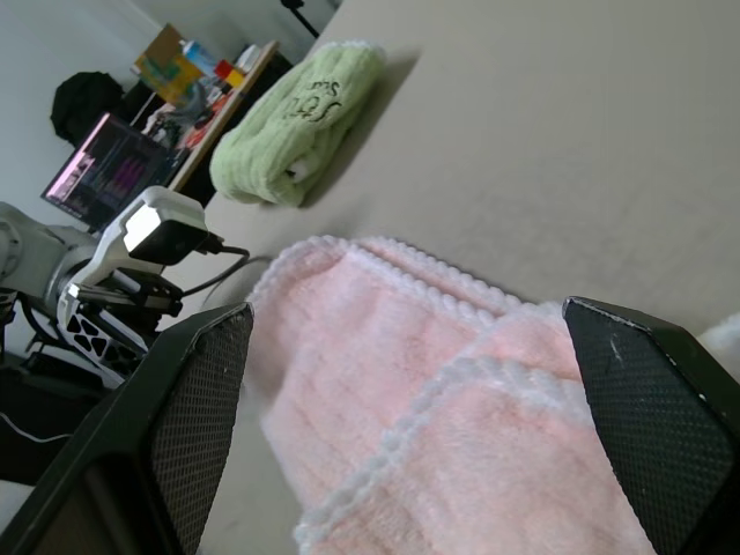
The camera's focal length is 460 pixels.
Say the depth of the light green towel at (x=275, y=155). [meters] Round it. It's about 0.36 meters away.
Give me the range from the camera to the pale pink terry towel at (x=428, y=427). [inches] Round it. Looks like 6 inches.
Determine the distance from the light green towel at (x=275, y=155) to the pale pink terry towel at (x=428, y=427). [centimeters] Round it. 26 centimeters or so.
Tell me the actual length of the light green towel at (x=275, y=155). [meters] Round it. It's 0.17 meters long.
